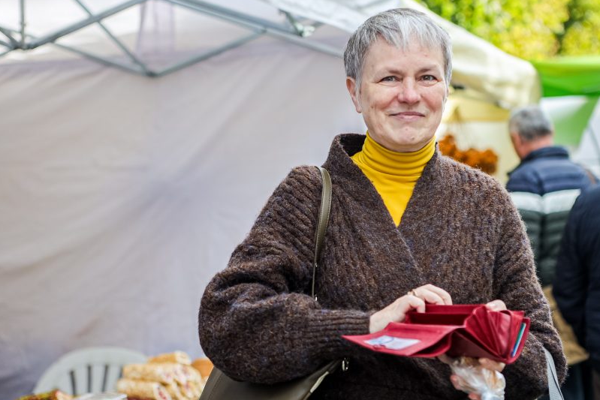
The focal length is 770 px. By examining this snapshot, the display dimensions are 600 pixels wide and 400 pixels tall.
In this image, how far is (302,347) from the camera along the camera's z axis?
5.06 ft

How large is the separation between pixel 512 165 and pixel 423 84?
6.29 metres

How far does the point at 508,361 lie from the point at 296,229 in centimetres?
56

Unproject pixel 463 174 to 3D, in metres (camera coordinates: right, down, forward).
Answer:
(0.39, -0.06, 1.83)

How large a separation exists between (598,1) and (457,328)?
18.3m

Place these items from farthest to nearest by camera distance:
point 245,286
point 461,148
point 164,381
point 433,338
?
1. point 461,148
2. point 164,381
3. point 245,286
4. point 433,338

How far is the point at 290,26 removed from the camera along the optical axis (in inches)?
157

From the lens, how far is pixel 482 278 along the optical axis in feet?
5.51

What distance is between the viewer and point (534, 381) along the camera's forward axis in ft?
5.19

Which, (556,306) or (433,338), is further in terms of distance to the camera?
(556,306)

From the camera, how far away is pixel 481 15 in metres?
10.7

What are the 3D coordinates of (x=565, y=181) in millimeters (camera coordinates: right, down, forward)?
(1681, -114, 4811)

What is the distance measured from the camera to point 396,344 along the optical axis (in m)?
1.35

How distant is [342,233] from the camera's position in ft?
5.63

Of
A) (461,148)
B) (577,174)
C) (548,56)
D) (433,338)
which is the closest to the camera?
(433,338)

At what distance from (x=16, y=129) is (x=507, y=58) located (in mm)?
3199

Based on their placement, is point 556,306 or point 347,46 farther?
point 556,306

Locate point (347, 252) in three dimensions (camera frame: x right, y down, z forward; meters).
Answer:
(0.11, 0.12, 1.70)

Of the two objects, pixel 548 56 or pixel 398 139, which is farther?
pixel 548 56

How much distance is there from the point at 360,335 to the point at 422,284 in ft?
0.74

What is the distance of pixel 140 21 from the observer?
175 inches

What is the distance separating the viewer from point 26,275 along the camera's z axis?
4776 mm

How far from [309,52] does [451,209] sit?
283 cm
